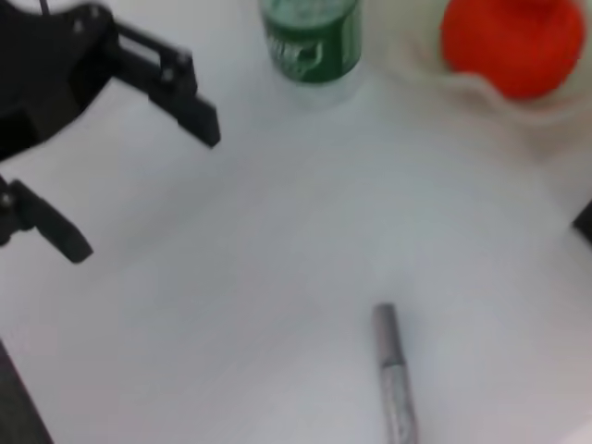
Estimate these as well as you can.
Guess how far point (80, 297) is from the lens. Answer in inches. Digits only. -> 13.2
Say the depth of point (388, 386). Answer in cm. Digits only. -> 28.4
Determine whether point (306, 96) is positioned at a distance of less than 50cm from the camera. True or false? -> true
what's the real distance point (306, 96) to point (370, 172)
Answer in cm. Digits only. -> 6.6
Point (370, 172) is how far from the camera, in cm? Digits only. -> 35.2
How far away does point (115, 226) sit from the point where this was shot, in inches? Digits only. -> 14.0
